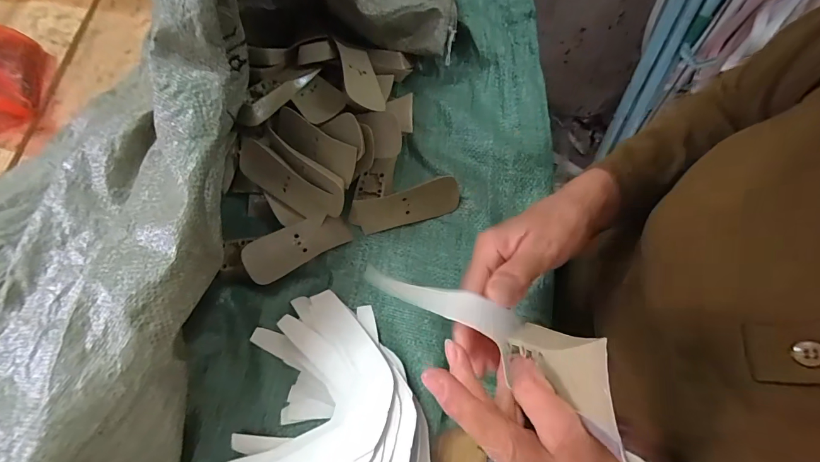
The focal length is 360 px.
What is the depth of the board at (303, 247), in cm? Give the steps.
Edge pixels: (245, 270), (343, 221)
Actual span ≈ 11.4 cm
Span in pixels = √((343 − 245)² + (270 − 221)²) = 110 px
Distance = focal length × actual span ÷ span in pixels = 360 × 11.4 ÷ 110 = 37.3 cm
